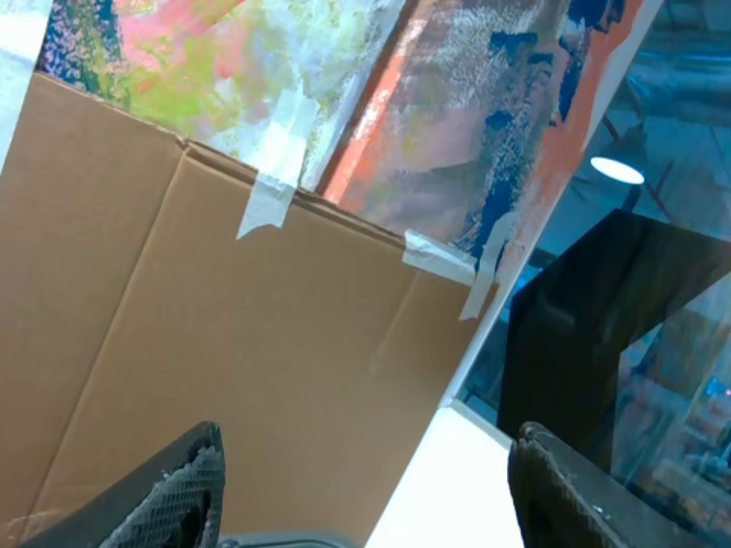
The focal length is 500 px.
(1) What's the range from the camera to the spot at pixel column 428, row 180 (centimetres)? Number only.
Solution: 66.1
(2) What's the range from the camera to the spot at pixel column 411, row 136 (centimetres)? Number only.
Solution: 61.6
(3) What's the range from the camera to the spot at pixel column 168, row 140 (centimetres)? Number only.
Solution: 43.8
